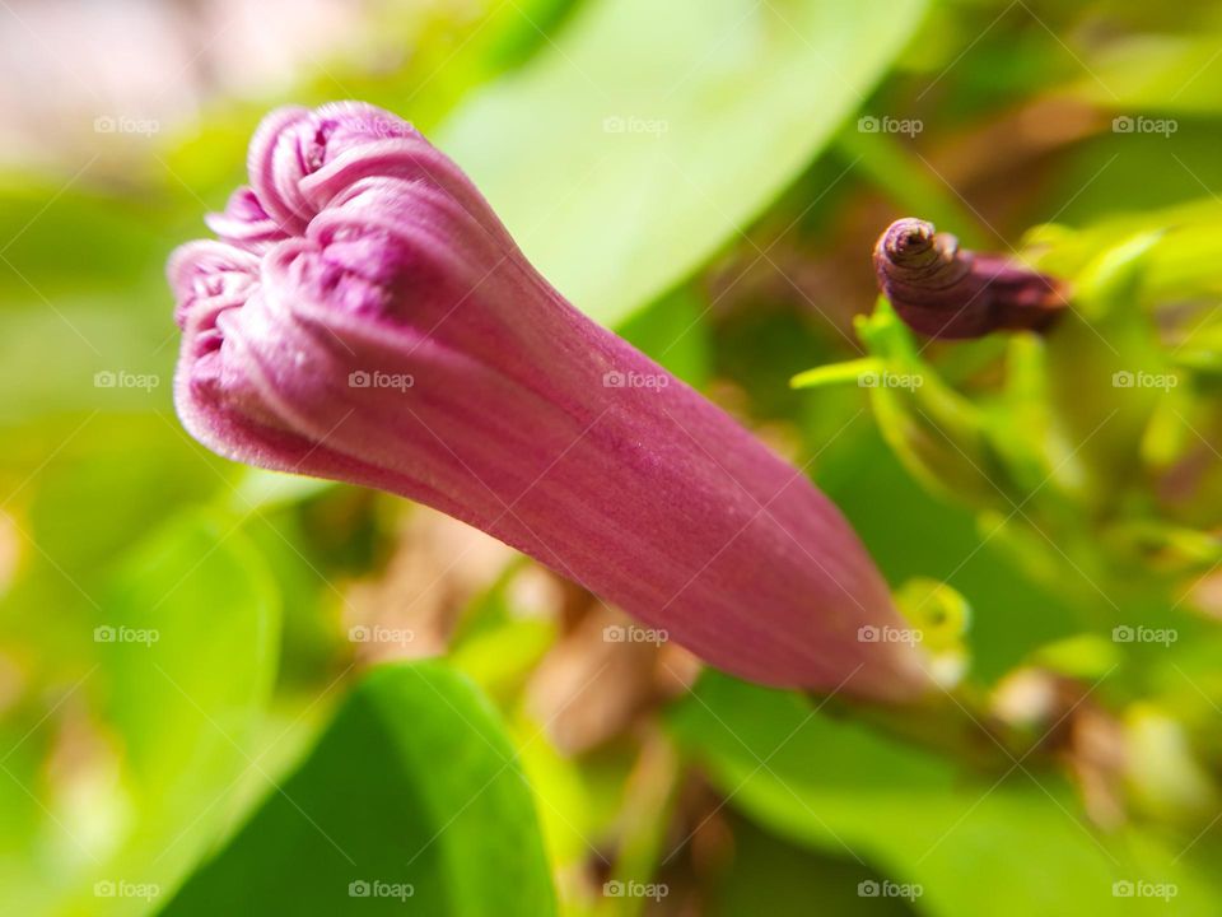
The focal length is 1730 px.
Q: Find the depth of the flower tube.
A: about 0.084 meters
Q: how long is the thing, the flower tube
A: about 0.042 meters
